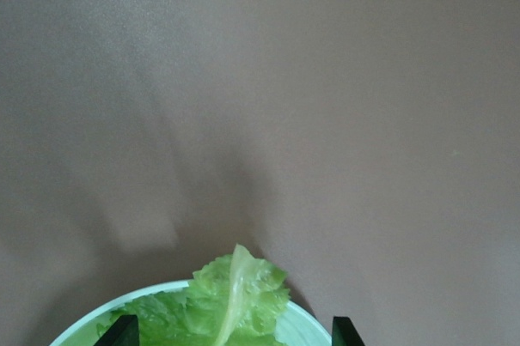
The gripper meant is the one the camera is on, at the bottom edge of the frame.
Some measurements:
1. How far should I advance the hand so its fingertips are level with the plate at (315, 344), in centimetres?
~4.2 cm
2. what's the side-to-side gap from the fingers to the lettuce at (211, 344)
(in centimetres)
1.4 cm to the left
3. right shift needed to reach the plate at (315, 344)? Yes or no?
yes
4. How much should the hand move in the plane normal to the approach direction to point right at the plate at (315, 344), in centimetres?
4.8 cm to the right; 2.6 cm down
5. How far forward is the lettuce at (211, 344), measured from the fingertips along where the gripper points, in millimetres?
~17 mm
